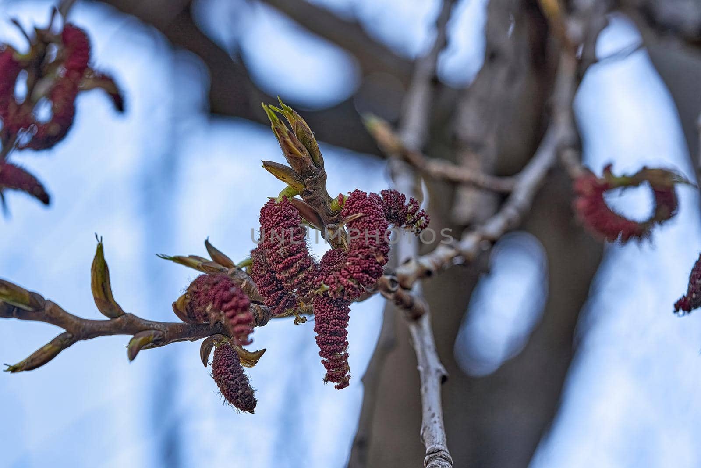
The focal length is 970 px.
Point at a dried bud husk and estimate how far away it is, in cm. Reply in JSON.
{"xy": [103, 285], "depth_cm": 25.0}
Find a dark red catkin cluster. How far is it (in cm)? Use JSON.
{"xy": [332, 325], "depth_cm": 24.9}
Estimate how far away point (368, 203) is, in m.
0.257
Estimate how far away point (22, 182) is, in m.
0.296
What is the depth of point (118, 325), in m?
0.251
